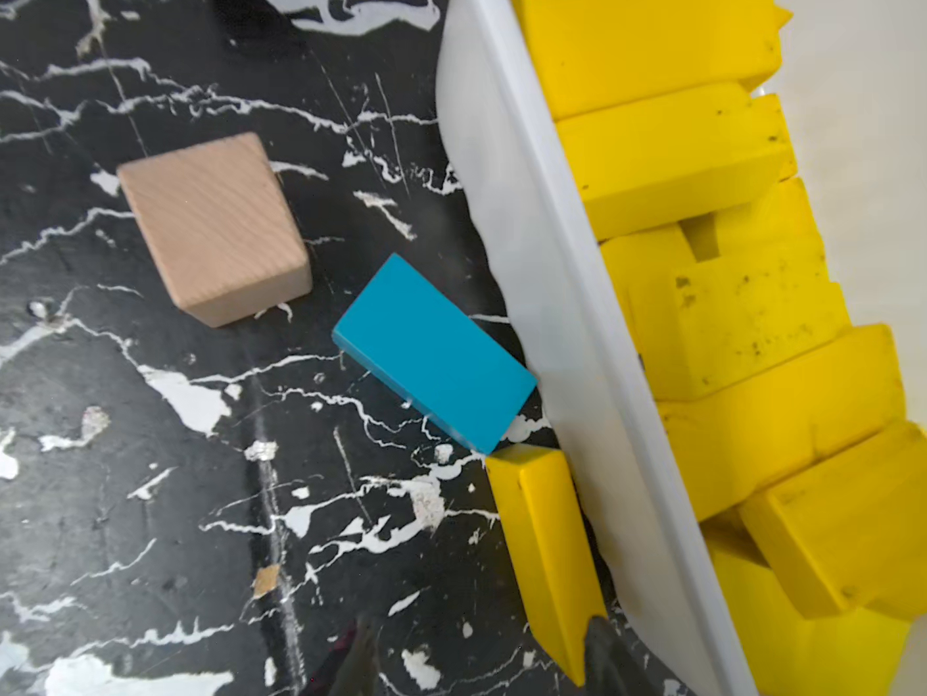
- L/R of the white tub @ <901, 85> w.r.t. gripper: right
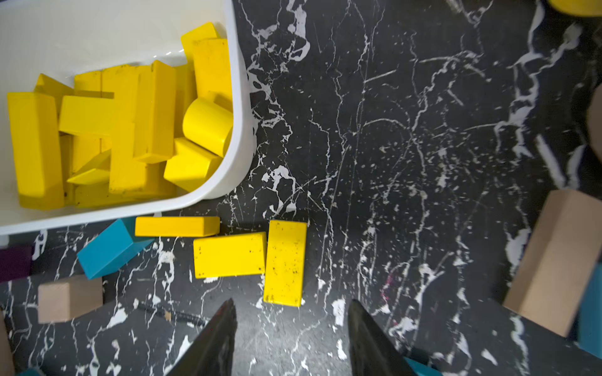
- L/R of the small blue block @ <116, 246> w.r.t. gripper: left
